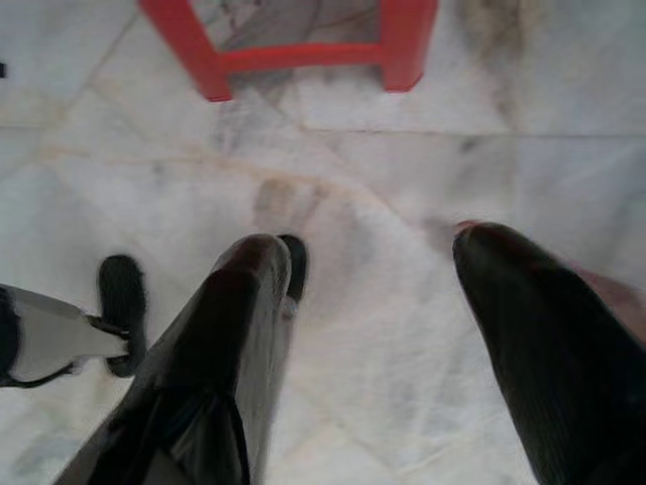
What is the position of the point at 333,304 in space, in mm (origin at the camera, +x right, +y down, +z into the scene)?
(16, 104, 649)

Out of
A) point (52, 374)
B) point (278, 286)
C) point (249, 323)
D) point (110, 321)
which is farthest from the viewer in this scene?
point (110, 321)

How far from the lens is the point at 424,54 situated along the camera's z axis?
52.0cm

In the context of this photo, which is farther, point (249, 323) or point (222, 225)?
point (222, 225)

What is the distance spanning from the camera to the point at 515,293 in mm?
74

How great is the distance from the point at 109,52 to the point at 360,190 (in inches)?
17.76

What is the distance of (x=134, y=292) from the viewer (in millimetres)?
644

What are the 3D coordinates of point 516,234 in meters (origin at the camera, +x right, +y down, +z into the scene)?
(0.042, -0.001, 0.089)

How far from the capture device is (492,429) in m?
0.648

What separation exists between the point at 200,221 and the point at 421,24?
0.427 metres

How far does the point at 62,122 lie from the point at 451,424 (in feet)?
2.596

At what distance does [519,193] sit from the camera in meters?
0.620

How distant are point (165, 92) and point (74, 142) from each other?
0.171 meters

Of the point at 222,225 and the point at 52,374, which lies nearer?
the point at 52,374

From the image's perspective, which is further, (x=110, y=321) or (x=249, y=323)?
(x=110, y=321)

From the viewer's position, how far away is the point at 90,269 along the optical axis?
673 millimetres

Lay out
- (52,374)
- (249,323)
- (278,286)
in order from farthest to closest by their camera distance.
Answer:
(52,374), (278,286), (249,323)

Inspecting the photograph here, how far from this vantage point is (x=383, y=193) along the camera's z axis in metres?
0.632

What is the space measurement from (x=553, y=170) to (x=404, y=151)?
22.7 centimetres

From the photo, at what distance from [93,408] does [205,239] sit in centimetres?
35.0

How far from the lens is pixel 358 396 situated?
0.659 meters

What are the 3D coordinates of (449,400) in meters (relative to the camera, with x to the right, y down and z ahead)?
(0.200, 0.257, 0.648)

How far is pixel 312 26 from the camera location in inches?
24.13
